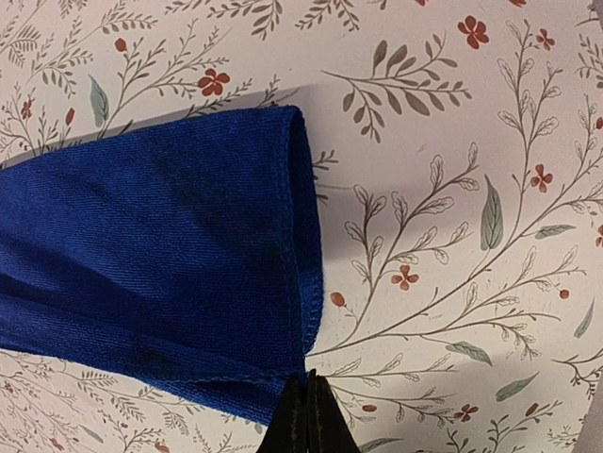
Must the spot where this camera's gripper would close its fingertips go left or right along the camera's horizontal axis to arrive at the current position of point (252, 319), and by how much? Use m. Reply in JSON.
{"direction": "left", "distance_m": 0.023}

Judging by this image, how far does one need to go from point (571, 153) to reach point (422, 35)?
3.90 inches

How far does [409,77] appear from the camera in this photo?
0.421 feet

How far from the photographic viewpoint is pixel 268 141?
13.3cm

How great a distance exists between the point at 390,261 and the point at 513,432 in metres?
0.163

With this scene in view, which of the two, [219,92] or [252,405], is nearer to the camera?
[252,405]

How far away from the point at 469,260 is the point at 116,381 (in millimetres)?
224

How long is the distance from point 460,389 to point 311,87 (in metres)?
0.177

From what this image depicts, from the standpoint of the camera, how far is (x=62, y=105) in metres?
0.143

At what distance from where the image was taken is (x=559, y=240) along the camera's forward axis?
0.133 metres

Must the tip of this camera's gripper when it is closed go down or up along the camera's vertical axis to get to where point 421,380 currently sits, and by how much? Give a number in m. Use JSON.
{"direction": "down", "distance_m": 0.032}

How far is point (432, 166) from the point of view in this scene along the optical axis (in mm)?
134

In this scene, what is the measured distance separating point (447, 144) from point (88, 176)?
0.181m

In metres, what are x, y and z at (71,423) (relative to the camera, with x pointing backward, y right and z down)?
(-0.189, -0.199, 0.170)

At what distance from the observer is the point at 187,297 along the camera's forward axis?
14.2 cm

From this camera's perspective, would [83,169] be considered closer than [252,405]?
No

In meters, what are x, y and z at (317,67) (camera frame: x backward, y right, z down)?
(-0.131, 0.006, -0.069)

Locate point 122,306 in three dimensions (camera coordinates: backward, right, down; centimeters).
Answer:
(-14.4, -9.2, 4.2)

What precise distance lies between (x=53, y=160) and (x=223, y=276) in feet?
0.412

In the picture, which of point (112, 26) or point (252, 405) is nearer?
point (252, 405)

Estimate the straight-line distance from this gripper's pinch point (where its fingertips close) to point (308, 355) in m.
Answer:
0.063

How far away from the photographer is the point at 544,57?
118 mm

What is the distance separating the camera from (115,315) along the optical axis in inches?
5.57

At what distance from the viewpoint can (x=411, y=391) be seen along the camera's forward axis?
154 mm

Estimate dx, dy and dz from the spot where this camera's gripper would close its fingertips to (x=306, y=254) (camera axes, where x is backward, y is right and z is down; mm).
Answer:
(-47, 0, -39)
